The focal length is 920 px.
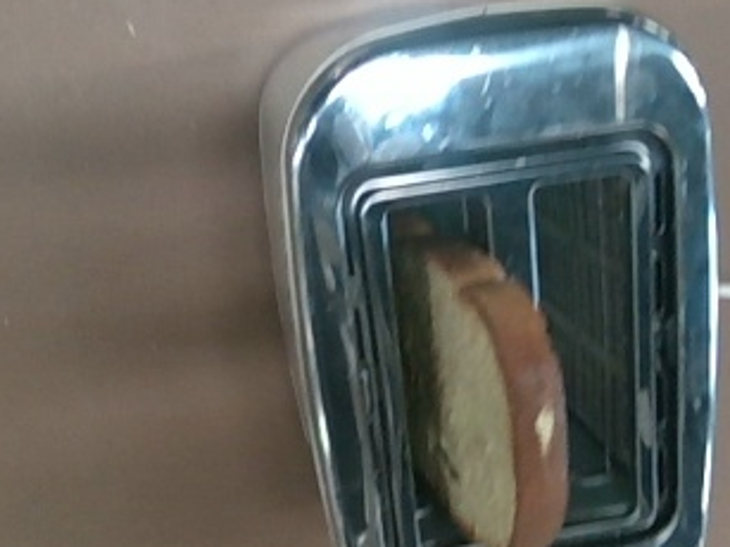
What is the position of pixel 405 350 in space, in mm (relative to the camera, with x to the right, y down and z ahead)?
(15, 30, 359)

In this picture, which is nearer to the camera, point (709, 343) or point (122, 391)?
point (709, 343)

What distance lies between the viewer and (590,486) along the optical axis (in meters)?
0.389

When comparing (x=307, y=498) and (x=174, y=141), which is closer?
(x=174, y=141)

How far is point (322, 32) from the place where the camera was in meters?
0.476

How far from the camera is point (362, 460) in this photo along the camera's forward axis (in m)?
0.342

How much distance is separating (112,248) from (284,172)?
20.0 cm

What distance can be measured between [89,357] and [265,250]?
114 mm

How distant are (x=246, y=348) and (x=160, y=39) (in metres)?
0.171

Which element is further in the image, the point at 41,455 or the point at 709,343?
the point at 41,455

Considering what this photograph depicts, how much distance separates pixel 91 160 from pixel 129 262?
58mm

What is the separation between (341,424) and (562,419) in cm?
8.5

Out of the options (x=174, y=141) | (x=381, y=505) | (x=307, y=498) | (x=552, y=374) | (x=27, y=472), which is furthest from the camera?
(x=307, y=498)

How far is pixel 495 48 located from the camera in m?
0.311

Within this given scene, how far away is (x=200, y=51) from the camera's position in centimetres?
46.9

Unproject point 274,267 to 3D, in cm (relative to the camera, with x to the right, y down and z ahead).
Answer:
(-4.9, -0.3, 48.7)

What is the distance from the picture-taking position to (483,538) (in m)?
0.330

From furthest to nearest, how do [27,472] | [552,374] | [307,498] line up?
1. [307,498]
2. [27,472]
3. [552,374]

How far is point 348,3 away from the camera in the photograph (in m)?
0.475

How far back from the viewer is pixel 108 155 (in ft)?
1.553

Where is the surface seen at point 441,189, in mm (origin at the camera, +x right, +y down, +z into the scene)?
(25, -29, 320)

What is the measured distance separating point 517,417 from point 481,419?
0.026 metres

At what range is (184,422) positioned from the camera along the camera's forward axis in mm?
517
